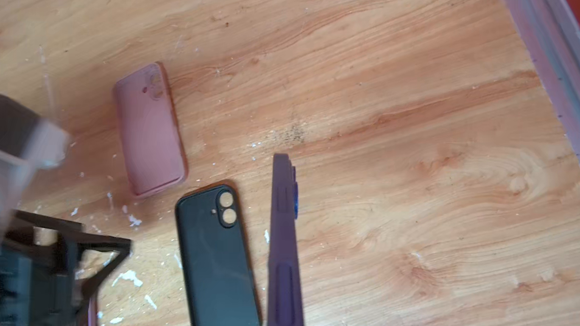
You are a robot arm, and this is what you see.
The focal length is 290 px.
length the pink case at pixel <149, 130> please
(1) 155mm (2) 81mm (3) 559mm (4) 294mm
(1)
